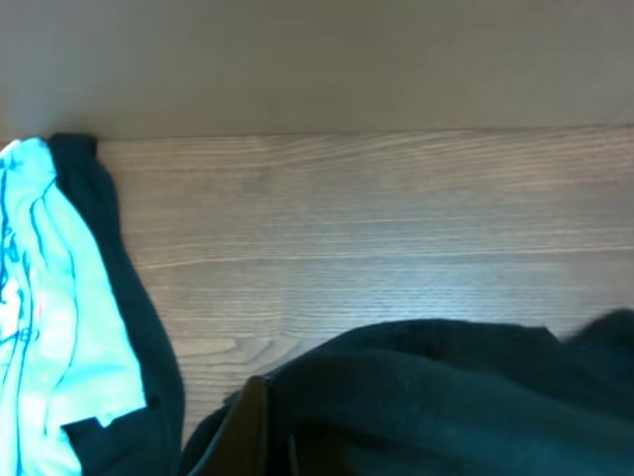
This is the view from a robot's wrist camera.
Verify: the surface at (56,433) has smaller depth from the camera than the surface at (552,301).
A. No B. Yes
B
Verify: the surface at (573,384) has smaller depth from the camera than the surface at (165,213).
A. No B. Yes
B
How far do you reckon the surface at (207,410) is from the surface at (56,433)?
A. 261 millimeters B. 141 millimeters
B
